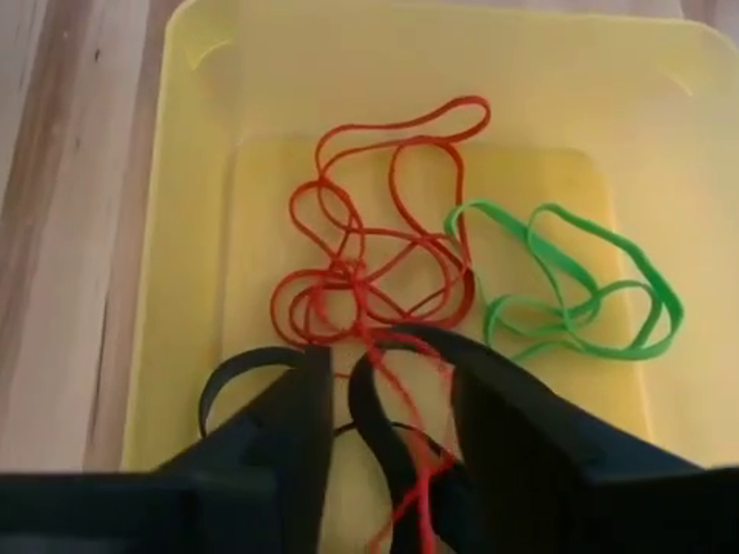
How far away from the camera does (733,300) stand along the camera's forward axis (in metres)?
0.18

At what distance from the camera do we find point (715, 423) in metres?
0.18

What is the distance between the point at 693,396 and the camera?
0.624ft

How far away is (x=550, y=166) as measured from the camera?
22.3cm

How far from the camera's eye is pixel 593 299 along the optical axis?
0.652ft

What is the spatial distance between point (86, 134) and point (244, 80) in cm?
7.6

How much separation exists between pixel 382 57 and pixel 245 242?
8.5 cm

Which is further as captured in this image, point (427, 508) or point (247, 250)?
point (247, 250)

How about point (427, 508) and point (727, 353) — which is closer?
point (427, 508)

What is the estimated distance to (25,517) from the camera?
0.03 metres

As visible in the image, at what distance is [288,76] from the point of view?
0.18 metres

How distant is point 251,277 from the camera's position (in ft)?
0.63

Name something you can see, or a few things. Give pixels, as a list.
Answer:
- green band [573, 293]
- black band [253, 377]
- red band [422, 463]

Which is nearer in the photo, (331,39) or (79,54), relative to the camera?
(331,39)

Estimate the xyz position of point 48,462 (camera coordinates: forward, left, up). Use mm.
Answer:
(162, 108, -63)

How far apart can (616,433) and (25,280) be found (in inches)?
7.77

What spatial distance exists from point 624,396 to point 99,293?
0.667 feet

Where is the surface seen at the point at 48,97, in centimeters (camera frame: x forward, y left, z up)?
(20.4, 13.6, 7.6)
